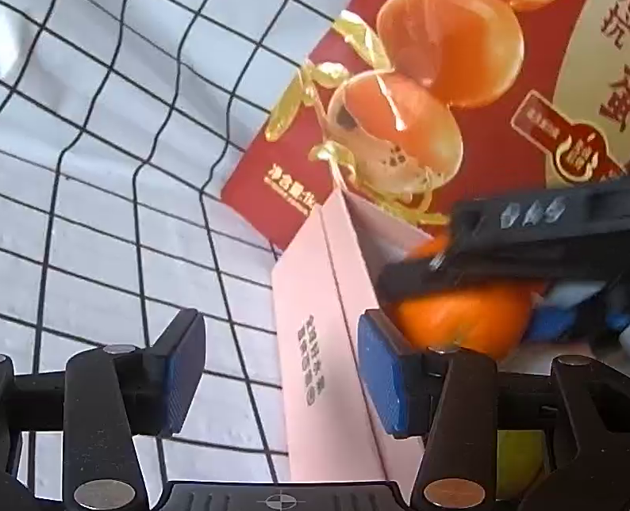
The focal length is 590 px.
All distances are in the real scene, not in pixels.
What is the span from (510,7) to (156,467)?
301mm

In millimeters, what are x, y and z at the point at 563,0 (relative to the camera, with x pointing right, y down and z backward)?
(154, -149, -314)

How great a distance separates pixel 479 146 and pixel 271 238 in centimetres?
14.4

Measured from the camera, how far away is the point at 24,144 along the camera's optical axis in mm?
288

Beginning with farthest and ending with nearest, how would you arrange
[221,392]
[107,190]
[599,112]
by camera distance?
[599,112] > [107,190] > [221,392]

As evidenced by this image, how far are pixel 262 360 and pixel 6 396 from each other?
0.673ft

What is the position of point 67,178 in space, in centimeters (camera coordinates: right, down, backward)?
(-13.4, -4.0, -30.1)

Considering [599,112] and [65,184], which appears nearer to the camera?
[65,184]

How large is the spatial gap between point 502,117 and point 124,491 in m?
0.328

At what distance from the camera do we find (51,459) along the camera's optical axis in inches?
6.76

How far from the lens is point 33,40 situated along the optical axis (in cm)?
27.3

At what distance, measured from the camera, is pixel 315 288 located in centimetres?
28.9

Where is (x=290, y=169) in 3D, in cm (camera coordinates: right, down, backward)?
(-1.5, -5.3, -36.8)

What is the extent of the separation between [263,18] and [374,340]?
30.1cm

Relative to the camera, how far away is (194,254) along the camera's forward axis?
1.050ft

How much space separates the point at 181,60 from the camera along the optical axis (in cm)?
36.7

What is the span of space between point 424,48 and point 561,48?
88 mm

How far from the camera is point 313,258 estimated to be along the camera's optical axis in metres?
0.306

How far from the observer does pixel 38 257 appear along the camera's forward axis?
0.243 meters

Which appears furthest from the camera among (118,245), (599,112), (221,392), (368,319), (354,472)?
(599,112)

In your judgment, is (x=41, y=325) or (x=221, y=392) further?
(x=221, y=392)

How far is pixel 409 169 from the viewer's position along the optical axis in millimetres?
350

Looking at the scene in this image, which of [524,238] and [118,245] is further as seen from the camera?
[118,245]
